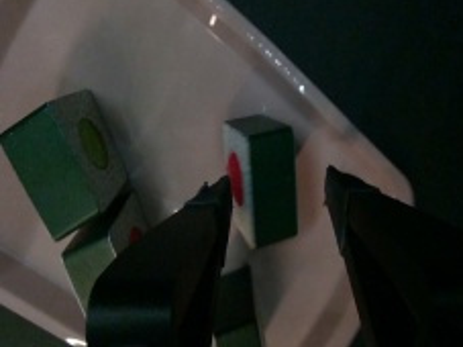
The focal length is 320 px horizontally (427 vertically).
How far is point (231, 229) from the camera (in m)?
0.171
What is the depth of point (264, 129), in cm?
13.4
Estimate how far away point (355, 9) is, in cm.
15.9
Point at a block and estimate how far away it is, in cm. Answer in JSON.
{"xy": [64, 156], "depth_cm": 11.5}
